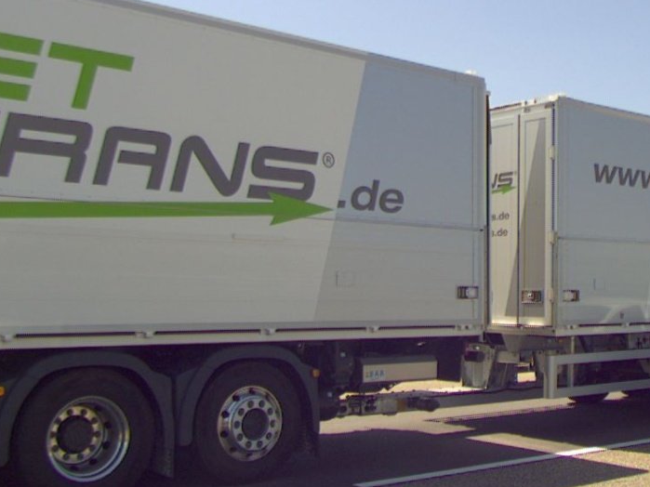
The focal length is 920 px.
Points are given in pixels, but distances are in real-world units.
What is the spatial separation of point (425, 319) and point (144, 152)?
9.82 feet

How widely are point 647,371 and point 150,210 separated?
8.03m

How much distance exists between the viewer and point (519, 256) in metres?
10.1

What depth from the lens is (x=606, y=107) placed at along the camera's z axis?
10.2 metres

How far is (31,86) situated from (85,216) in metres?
0.92

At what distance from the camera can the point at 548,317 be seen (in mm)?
9737

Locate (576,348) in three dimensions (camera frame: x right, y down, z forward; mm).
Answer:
(3129, 1265, 11178)

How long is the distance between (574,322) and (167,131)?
4.97m

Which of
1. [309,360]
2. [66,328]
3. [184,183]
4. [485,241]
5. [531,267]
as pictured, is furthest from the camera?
[531,267]

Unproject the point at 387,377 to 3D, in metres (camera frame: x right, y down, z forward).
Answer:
(0.60, 1.22, 8.60)

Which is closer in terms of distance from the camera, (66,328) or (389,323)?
(66,328)

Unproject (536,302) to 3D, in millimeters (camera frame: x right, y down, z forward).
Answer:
(2510, 671, 10724)

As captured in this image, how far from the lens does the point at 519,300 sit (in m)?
10.0

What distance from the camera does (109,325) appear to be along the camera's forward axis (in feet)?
22.5

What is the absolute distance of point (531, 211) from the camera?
9999mm

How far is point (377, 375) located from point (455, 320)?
0.93m

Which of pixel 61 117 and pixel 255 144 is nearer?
pixel 61 117

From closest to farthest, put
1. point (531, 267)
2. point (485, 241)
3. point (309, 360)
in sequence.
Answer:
point (309, 360), point (485, 241), point (531, 267)

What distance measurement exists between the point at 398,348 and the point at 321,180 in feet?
6.63

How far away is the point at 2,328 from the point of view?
6.46 meters

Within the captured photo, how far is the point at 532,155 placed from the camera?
10.0 meters

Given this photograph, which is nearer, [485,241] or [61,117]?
[61,117]

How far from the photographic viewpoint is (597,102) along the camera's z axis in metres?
10.1
